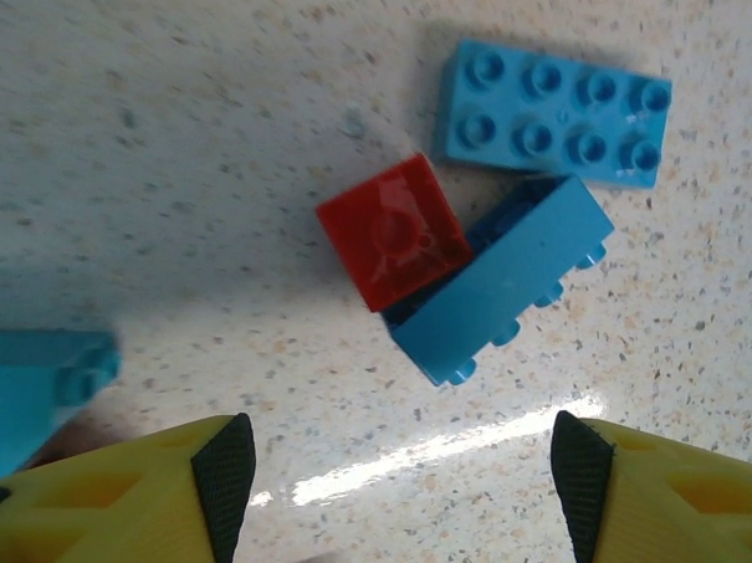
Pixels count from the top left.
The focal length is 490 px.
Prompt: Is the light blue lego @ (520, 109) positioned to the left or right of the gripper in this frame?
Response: Right

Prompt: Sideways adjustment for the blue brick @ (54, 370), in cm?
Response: 8.3cm to the left

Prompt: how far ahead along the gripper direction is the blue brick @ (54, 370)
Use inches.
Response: 0.8in

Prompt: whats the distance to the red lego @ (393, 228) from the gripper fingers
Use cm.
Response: 5.5cm

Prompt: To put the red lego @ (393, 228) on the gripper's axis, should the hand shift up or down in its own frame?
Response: Up

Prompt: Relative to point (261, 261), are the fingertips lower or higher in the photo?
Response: Lower

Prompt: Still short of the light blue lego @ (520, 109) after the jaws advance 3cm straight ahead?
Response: Yes

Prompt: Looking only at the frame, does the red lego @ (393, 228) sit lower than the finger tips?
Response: No

